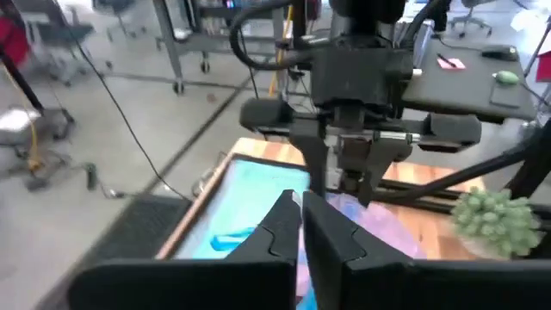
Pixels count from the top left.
- Verify: point [46, 17] has smaller depth from the camera than point [207, 163]. Reply YES or NO.
- NO.
- quick q: point [322, 276] under 0.04 m from the cam? Reply YES or NO.
- NO.
- How far away does point [166, 61] sit from the point where this was shot?
- Around 3.7 m.
